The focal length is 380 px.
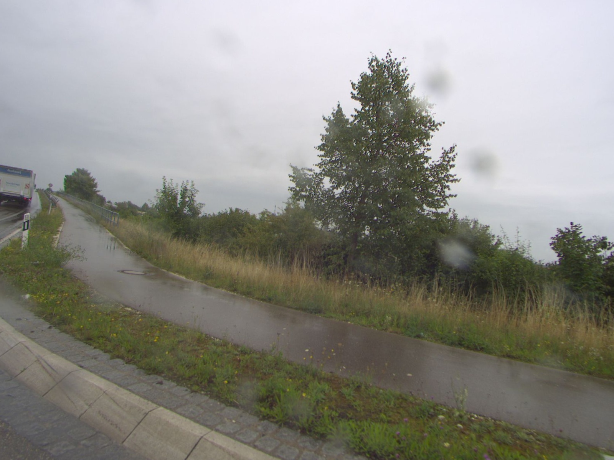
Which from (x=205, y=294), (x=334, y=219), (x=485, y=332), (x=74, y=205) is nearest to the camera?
(x=485, y=332)

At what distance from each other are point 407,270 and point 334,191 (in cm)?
502

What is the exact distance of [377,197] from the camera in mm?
9664

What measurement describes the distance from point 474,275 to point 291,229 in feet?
25.3

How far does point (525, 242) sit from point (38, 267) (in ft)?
41.7

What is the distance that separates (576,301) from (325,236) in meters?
7.94

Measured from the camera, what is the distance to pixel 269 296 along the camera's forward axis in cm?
762

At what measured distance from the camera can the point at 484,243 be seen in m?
11.8

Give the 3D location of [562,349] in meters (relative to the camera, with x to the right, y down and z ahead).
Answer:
(3.98, 1.80, 5.77)

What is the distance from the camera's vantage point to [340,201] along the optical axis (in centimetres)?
1206

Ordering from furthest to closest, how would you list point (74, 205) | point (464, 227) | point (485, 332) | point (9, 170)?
point (74, 205), point (9, 170), point (464, 227), point (485, 332)

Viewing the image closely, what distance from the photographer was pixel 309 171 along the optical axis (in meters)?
12.1

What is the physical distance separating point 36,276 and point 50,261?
1.17 m

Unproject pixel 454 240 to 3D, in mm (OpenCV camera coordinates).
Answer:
(5586, 371, 14130)

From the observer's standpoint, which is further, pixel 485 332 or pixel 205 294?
pixel 205 294

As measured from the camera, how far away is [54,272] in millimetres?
7137

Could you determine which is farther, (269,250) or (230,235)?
(230,235)

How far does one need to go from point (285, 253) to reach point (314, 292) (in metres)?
7.08

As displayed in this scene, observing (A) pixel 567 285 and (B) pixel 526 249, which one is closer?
(A) pixel 567 285

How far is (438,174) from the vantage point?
34.6ft

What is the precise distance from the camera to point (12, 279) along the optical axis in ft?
19.6

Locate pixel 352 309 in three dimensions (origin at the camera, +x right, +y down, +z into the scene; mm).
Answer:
(839, 1421, 6957)

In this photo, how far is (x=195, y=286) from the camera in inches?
318
